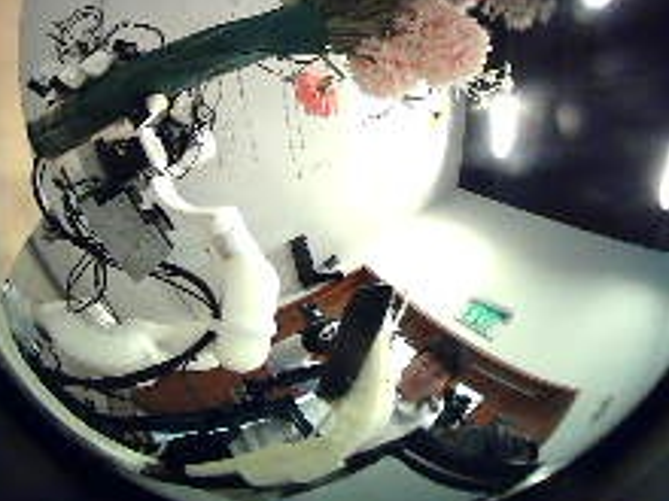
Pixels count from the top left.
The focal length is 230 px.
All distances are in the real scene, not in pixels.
Operator: Say how far the point at <281, 19> is from the point at <463, 40>. No need to be exact. Tell me briefly.
Robot: ~146 millimeters
Operator: i need the depth for the point at <281, 19>
No need to be exact. Tell me briefly.
Robot: Depth: 100 millimeters.
Operator: What distance is the point at <472, 37> from the camera at? No need to be exact. Tell me briefly.
Robot: Depth: 105 millimeters.
Operator: Looking at this photo, what's the depth of the point at <463, 47>? No need to be exact. Tell me briefly.
Robot: 110 millimeters, roughly.
